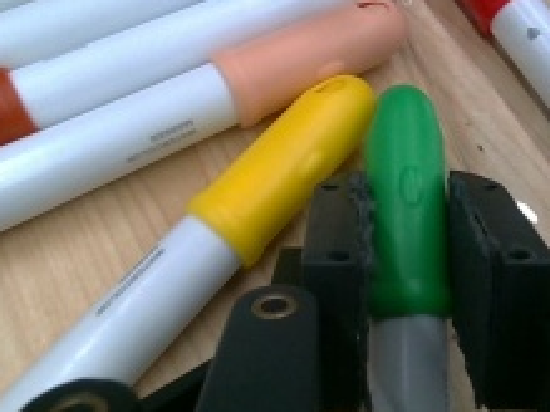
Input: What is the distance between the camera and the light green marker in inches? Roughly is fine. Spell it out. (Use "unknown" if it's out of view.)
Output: Three inches.
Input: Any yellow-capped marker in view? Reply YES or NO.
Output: YES.
